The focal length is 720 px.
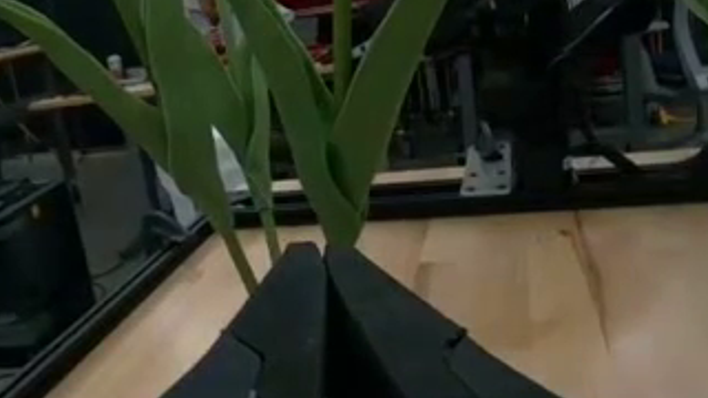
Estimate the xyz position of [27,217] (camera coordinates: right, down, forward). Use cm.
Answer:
(-112.1, 6.7, 234.6)

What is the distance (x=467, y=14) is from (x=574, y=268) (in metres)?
0.23

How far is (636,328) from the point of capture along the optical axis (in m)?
0.52

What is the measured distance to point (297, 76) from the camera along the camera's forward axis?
0.20m

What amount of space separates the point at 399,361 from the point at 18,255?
2492mm

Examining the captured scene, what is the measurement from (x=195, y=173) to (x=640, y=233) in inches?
21.88

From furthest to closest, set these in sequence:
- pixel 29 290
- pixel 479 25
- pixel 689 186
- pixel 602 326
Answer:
pixel 29 290 → pixel 689 186 → pixel 479 25 → pixel 602 326

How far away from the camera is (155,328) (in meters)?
0.61

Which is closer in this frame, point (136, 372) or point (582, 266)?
point (136, 372)

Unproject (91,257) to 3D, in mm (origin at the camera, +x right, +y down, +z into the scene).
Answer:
(-1174, 263, 3099)

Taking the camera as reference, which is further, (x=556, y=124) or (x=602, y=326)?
(x=556, y=124)

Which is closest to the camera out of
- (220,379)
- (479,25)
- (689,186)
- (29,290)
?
(220,379)

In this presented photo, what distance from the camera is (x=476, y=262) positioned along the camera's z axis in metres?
0.67

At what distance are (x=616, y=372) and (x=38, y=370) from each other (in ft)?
1.34

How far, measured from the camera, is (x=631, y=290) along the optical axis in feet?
1.89

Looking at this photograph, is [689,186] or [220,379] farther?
[689,186]

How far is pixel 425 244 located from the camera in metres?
0.72

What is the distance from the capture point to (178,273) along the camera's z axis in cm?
72.8

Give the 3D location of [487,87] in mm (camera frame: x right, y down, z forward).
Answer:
(130, -112, 730)

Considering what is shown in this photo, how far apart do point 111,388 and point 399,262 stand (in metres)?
0.29

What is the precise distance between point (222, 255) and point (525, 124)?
0.34 m

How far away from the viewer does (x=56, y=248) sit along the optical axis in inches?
98.09

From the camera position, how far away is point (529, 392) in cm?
6.7
